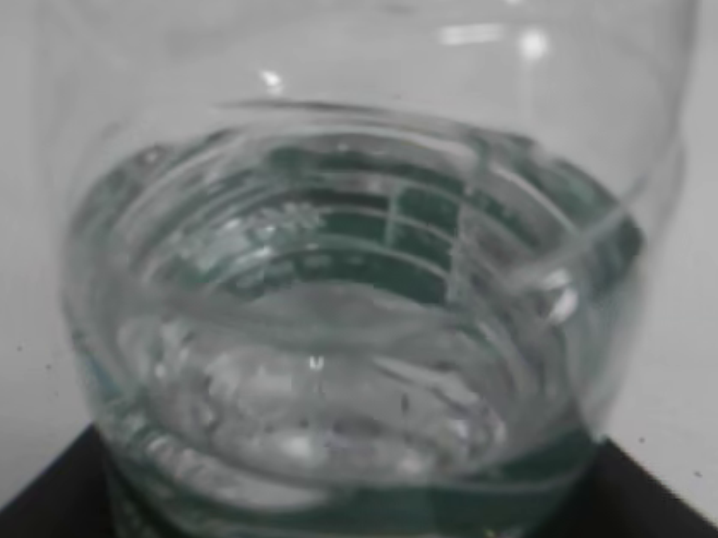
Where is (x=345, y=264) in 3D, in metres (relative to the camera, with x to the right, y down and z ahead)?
(-0.003, -0.001, 0.205)

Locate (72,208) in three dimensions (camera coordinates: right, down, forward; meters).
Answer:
(-0.082, -0.017, 0.238)

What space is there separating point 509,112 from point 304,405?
16.2 centimetres

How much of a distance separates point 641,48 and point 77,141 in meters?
0.211

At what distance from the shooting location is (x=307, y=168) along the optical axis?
24.4cm

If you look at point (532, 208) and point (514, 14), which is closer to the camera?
point (532, 208)

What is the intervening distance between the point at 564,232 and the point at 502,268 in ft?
0.086

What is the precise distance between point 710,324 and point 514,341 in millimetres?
48

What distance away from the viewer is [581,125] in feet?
0.927

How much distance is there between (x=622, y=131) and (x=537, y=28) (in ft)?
0.306

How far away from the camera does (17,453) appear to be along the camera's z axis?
16.9 cm

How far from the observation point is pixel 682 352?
19.7 centimetres

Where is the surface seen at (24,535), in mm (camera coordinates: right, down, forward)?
(-34, 27, 87)

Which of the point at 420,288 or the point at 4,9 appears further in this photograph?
the point at 4,9

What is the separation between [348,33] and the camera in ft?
1.128

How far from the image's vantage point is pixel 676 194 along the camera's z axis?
245 mm

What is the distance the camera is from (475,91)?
0.999ft

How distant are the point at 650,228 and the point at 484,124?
0.239 ft

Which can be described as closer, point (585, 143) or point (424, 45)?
point (585, 143)

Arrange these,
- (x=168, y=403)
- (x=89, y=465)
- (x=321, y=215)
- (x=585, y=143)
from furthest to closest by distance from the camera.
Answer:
(x=585, y=143), (x=321, y=215), (x=168, y=403), (x=89, y=465)

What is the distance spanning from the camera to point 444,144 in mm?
263

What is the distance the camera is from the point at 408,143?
26.2cm

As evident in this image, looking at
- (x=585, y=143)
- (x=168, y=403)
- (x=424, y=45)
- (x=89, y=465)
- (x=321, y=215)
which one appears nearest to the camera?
(x=89, y=465)
